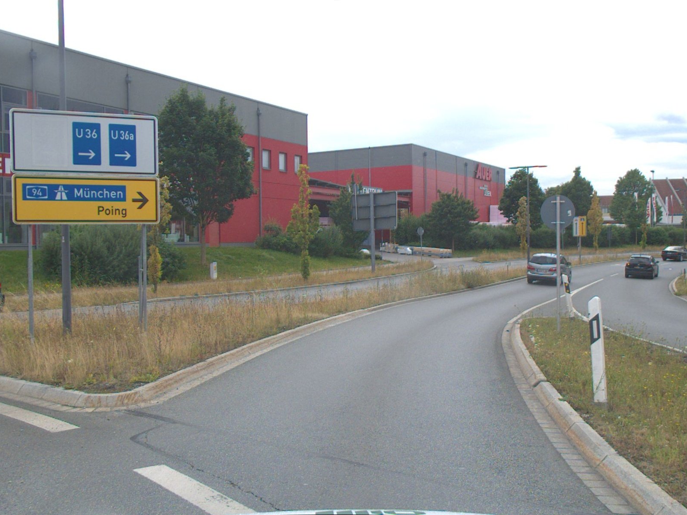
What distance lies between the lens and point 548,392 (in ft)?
26.4

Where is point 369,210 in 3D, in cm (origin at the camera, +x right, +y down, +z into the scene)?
(170, -293, 4585)

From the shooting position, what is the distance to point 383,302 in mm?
23427

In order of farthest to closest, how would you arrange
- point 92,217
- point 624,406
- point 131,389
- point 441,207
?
point 441,207 > point 92,217 > point 131,389 > point 624,406

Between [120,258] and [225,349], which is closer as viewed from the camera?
[225,349]

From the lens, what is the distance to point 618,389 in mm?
7972

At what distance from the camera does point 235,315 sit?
15.2 metres

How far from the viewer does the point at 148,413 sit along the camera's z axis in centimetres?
689

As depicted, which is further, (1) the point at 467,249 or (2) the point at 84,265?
(1) the point at 467,249

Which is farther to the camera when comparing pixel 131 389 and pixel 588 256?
pixel 588 256

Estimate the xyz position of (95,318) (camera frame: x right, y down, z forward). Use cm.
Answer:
(-510, 120, 1420)

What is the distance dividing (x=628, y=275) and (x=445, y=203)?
91.1 ft

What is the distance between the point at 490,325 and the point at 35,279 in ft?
66.5

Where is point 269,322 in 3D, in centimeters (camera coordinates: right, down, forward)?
(-156, 132, 1463)

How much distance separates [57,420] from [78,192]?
15.1 ft

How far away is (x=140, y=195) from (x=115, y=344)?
278 centimetres

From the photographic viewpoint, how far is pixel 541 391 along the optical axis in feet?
27.3

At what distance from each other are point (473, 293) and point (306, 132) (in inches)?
1322

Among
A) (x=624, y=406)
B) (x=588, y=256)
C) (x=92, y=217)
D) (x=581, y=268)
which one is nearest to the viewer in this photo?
(x=624, y=406)

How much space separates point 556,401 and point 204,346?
5278mm

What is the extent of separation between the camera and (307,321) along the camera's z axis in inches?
639

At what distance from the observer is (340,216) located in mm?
55864

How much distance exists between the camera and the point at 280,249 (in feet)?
169
